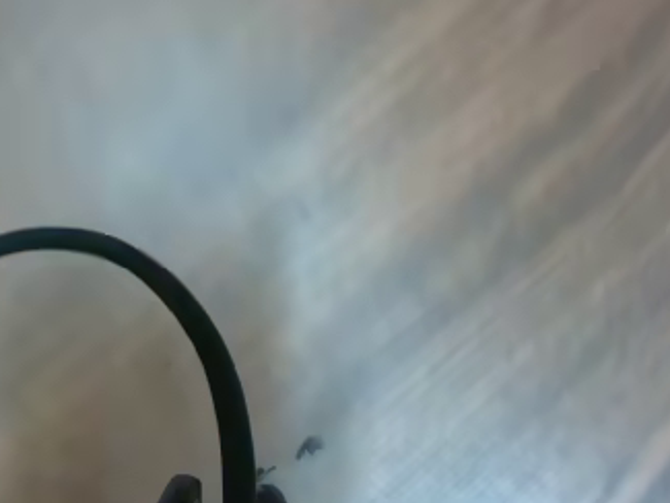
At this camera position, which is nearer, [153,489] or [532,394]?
[153,489]

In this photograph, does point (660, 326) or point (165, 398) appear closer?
point (165, 398)

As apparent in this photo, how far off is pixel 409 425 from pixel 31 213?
0.475 feet

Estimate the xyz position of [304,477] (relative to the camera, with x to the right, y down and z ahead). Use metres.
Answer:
(-0.011, 0.076, 0.224)

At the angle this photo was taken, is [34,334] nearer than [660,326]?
Yes

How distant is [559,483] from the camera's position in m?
0.24

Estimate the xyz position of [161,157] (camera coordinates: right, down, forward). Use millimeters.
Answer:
(-57, -31, 217)

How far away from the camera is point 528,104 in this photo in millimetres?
244

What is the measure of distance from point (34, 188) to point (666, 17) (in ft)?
0.74

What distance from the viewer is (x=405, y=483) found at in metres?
0.23

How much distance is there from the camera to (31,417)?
0.20 meters

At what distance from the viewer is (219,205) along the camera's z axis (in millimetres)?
220

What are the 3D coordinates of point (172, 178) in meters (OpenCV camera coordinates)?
(-0.054, -0.024, 0.217)

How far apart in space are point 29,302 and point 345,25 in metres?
0.14

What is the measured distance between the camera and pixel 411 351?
0.764ft

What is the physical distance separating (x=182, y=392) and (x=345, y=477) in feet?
0.20

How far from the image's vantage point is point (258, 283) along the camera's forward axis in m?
0.22

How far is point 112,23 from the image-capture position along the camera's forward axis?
0.21 m

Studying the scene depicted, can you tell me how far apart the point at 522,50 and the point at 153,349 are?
0.16m

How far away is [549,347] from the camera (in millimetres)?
244

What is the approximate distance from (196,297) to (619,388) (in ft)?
0.50
